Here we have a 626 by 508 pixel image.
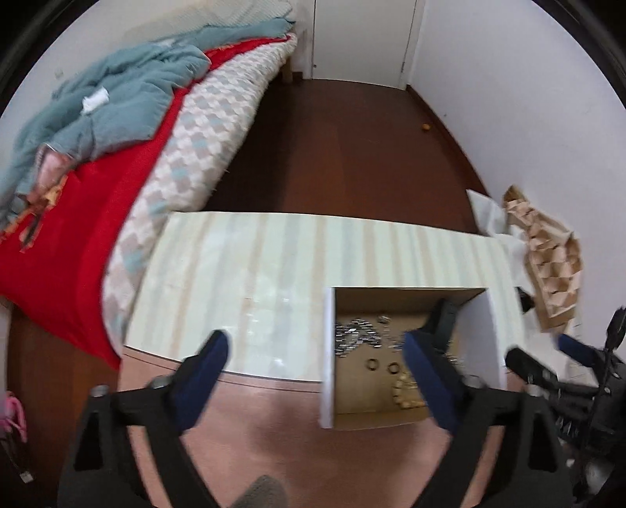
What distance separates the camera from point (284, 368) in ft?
0.777

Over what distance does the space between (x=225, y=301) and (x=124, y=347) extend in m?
0.163

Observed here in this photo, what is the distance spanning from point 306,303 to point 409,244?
165 mm

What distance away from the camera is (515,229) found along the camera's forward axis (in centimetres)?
62.0

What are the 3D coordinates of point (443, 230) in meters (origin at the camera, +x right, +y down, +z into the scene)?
(0.200, -0.054, 0.334)

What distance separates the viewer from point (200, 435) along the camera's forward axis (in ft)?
0.628

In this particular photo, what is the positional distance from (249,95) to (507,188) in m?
1.113

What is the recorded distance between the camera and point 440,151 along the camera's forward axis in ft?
3.963

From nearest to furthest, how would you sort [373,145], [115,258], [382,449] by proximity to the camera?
[382,449] → [115,258] → [373,145]

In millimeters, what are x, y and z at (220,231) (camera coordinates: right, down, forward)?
(-131, -47, 312)

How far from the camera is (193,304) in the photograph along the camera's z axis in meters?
0.262

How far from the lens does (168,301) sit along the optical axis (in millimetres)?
260

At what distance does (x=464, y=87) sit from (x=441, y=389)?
1.632 metres

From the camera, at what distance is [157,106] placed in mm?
354

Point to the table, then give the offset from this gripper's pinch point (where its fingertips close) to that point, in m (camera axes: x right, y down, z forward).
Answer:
(242, 265), offset (-0.090, -0.034, 0.159)

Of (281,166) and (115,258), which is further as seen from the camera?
(281,166)

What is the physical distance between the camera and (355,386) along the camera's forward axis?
22.9 centimetres

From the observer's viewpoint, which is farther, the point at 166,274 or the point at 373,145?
the point at 373,145
